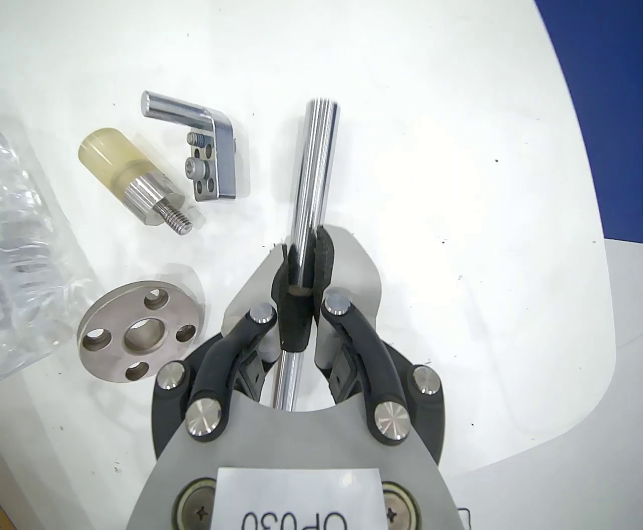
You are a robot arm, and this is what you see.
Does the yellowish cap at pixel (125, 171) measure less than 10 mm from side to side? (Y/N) N
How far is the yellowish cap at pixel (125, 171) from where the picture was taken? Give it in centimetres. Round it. roughly 11 cm
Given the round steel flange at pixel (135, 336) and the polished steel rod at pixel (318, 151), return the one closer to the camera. the polished steel rod
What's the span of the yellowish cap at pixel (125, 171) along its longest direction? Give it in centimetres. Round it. roughly 6 cm
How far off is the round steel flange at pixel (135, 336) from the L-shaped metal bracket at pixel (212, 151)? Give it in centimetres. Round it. roughly 10 cm
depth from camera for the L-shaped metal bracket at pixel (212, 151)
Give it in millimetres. roughly 111 mm
